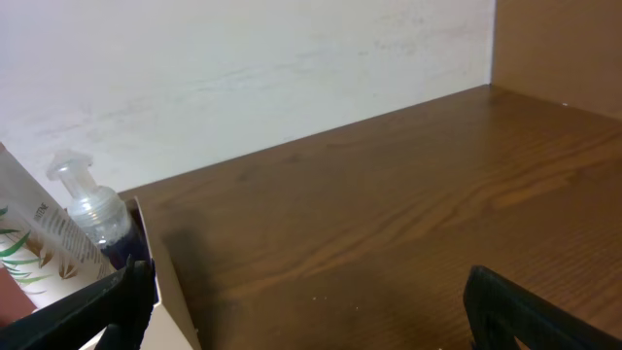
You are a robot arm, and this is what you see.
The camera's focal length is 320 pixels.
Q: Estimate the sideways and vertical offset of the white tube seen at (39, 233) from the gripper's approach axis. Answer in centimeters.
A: Left: 15.6 cm / down: 3.6 cm.
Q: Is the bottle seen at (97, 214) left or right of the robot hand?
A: Left.
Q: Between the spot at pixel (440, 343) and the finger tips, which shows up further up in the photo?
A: The finger tips.
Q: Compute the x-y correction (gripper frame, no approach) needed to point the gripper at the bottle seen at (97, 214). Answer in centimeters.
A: Left: 19.3 cm / down: 8.1 cm.
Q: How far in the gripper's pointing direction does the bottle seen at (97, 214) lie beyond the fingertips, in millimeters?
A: ~170 mm.
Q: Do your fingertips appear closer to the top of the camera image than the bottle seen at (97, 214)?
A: No.
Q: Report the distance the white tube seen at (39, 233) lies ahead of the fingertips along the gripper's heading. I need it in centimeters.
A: ~7.7 cm.
